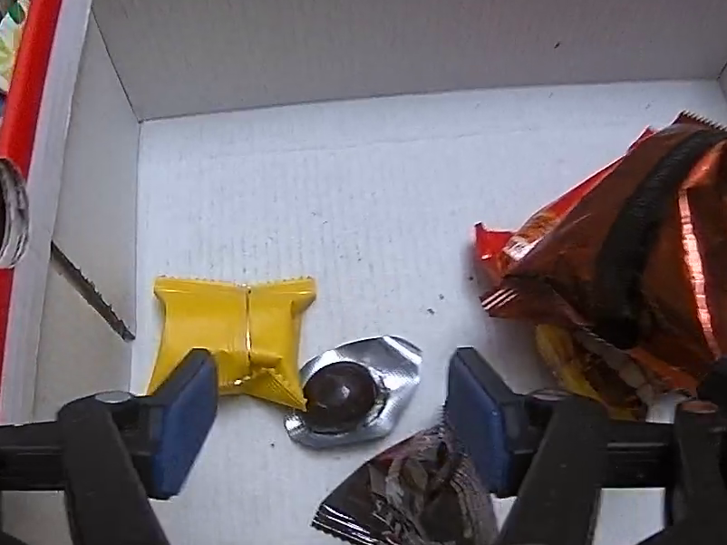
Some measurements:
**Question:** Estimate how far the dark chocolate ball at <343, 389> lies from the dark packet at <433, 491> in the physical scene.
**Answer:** around 5.4 centimetres

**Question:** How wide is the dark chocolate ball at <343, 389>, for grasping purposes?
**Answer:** around 2.4 centimetres

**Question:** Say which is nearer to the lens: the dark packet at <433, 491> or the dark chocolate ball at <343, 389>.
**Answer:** the dark packet

